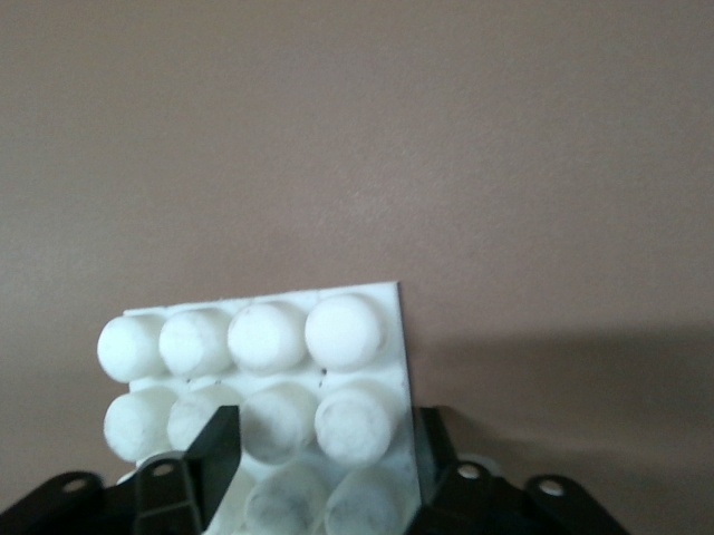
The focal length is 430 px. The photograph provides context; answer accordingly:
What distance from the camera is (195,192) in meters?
0.202

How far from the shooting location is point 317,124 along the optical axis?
18.3 centimetres

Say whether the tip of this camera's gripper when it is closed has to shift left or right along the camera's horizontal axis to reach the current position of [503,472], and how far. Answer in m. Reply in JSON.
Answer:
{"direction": "right", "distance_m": 0.063}

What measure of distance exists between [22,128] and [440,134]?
0.235m

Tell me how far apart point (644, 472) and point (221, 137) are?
211mm

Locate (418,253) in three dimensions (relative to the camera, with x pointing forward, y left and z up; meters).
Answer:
(0.167, -0.023, 0.006)

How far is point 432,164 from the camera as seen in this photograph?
167 millimetres

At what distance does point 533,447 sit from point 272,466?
9.8 centimetres

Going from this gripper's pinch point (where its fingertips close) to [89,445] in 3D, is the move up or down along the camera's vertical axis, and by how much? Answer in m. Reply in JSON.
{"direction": "down", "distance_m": 0.031}

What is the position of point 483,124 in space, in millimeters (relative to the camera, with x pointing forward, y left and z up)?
(161, -46, 54)

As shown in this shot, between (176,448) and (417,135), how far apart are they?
15.3 centimetres

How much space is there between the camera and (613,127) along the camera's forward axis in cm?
14.7

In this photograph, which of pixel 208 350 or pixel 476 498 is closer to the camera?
pixel 476 498

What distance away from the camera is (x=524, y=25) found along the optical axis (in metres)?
0.157

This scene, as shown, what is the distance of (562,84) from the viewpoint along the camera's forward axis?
15.3 centimetres

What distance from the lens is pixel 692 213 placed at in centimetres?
13.9

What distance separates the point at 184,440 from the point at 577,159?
0.177 metres

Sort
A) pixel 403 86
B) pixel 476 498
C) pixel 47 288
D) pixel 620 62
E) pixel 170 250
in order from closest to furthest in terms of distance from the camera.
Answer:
pixel 476 498 < pixel 620 62 < pixel 403 86 < pixel 170 250 < pixel 47 288

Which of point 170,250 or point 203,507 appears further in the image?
point 170,250

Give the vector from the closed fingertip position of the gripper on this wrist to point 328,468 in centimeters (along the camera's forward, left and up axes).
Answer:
(0.1, 0.1, -1.7)

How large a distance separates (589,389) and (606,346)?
0.053 ft

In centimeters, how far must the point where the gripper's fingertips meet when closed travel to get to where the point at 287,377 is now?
2.5

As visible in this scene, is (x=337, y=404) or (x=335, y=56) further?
(x=335, y=56)

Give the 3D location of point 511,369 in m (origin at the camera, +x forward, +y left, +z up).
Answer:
(0.155, -0.055, -0.036)

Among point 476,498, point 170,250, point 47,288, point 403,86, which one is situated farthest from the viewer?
point 47,288

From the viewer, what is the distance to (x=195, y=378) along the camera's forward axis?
17.2 centimetres

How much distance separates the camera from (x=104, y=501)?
0.106 metres
